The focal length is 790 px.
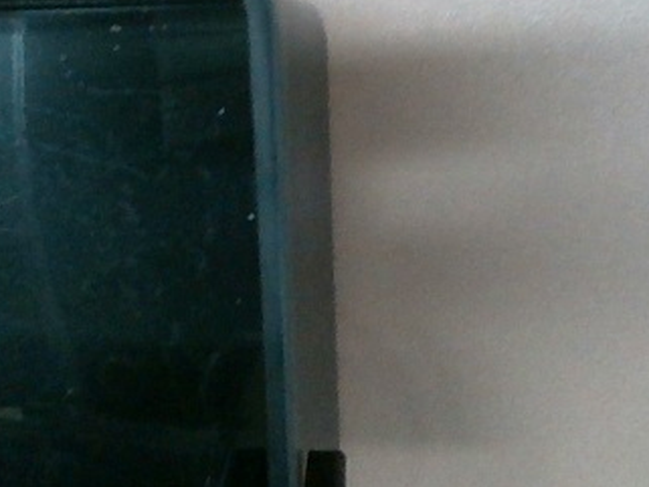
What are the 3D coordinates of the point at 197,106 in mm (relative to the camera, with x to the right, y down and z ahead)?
(-33, -36, 203)

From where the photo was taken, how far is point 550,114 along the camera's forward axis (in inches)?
7.55

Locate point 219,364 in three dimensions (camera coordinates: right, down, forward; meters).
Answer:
(-0.030, 0.034, 0.224)

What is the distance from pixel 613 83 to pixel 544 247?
0.04 metres

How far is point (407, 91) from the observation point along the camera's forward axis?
0.20 meters

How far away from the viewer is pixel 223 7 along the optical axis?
0.18 meters

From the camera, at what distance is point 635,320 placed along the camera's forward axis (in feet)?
0.67

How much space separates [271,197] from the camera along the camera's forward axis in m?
0.13

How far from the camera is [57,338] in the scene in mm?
234

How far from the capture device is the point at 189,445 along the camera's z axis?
0.754 ft

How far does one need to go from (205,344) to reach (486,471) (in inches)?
3.43

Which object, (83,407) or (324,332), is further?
(83,407)

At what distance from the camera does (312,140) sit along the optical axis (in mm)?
164

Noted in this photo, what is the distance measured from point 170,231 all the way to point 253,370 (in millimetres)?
45

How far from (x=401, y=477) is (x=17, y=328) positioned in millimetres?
121

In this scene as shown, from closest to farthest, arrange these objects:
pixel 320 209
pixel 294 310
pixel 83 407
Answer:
1. pixel 294 310
2. pixel 320 209
3. pixel 83 407

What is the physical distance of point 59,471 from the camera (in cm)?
24.0

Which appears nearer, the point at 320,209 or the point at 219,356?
the point at 320,209

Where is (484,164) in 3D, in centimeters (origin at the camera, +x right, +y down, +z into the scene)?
(4.1, -2.0, 19.8)

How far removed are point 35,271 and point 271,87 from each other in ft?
0.45

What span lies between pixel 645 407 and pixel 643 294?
3.2cm

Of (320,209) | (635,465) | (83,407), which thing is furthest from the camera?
(83,407)

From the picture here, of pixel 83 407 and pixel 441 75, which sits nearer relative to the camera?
pixel 441 75
